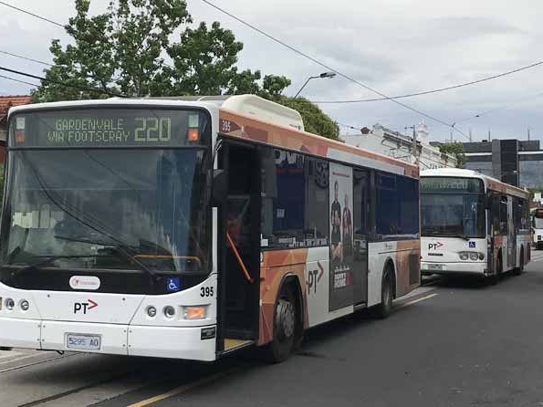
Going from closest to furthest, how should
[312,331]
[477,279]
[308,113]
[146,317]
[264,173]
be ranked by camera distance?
[146,317]
[264,173]
[312,331]
[477,279]
[308,113]

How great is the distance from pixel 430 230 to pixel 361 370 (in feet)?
40.2

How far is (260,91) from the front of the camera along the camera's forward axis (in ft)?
100

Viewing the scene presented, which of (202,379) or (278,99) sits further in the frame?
(278,99)

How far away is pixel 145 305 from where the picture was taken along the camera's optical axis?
25.3 feet

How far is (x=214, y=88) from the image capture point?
95.3ft

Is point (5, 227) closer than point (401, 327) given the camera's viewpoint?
Yes

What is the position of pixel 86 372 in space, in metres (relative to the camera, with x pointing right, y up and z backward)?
(-2.19, -2.01, -9.15)

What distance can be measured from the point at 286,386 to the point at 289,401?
703 millimetres

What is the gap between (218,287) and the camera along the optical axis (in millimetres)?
8085

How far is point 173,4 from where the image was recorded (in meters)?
28.9

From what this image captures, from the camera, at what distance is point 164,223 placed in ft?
25.7

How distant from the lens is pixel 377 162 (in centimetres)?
1424

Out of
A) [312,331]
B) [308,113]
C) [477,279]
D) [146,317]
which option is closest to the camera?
[146,317]

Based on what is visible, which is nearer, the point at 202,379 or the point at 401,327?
the point at 202,379

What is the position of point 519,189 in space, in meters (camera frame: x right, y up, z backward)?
(9.09, 0.52, -28.59)

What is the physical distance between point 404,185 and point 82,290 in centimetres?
954

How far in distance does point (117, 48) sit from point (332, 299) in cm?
1994

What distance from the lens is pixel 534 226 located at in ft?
194

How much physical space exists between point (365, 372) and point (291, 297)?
137cm

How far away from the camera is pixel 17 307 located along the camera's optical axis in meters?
8.08

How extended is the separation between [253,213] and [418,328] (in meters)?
5.88

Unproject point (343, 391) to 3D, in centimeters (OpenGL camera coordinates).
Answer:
(79, -205, -851)
